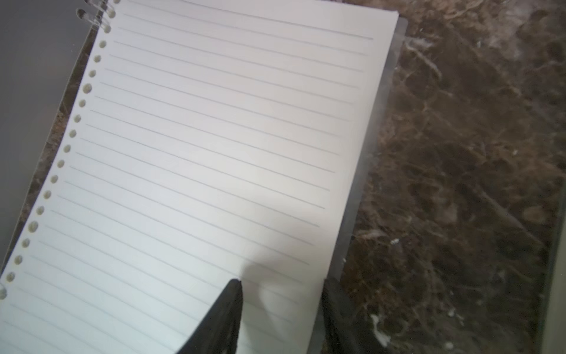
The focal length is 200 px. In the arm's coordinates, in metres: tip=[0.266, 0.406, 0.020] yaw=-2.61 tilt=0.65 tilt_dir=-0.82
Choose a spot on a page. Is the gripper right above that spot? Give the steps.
Page: at (195, 191)
Going straight down, the gripper lands at: (284, 284)
Gap right in the picture: about -0.048 m
Gap up in the picture: about 0.045 m
Picture right, in the arm's axes = (cos(yaw), sin(yaw)) = (cos(-2.61), sin(-2.61)) = (-0.862, -0.507)
Picture up, in the arm's axes = (-sin(yaw), cos(yaw)) = (0.507, -0.862)
Move = gap right * picture right + gap up * picture up = -0.048 * (-0.862, -0.507) + 0.045 * (0.507, -0.862) = (0.064, -0.014) m
Goal = tip + move = (0.266, 0.406) + (0.064, -0.014) = (0.330, 0.392) m
Distance to move = sqrt(0.064^2 + (-0.014)^2) = 0.066 m
Lined up (within 0.02 m)? 0.066 >= 0.02, so no
